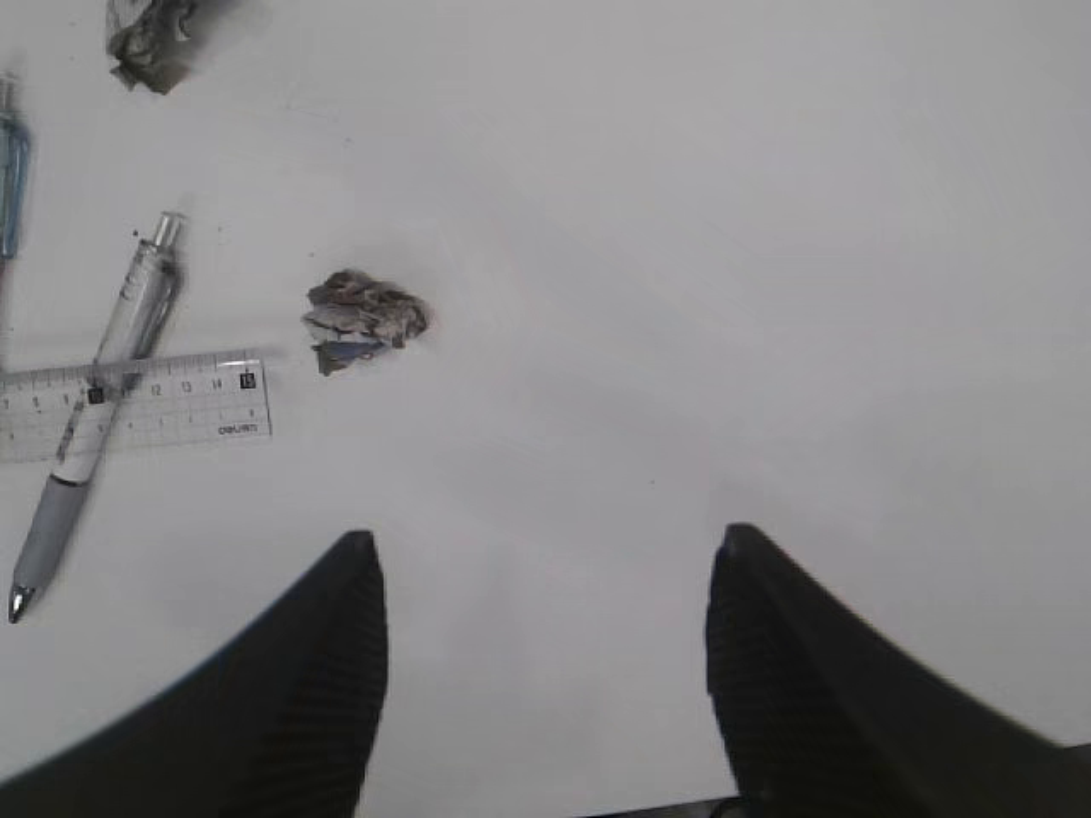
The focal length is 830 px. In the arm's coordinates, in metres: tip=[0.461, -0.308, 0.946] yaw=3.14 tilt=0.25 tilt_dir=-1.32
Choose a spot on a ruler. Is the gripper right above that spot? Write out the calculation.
Ruler: at (191, 399)
Going straight down, the gripper lands at: (562, 365)
Offset right in the picture ~ -0.121 m
Offset up in the picture ~ -0.010 m
Picture right, in the arm's axes = (cos(yaw), sin(yaw)) = (cos(3.14), sin(3.14)) = (-1.000, 0.002)
Picture up, in the arm's axes = (-sin(yaw), cos(yaw)) = (-0.002, -1.000)
Move = offset right * picture right + offset up * picture up = -0.121 * (-1.000, 0.002) + (-0.010) * (-0.002, -1.000) = (0.121, 0.010) m
Target = tip + move = (0.461, -0.308) + (0.121, 0.010) = (0.582, -0.298) m
Length of the move = sqrt(0.121**2 + 0.010**2) = 0.121 m
Lined up (within 0.02 m)? 0.121 >= 0.02, so no
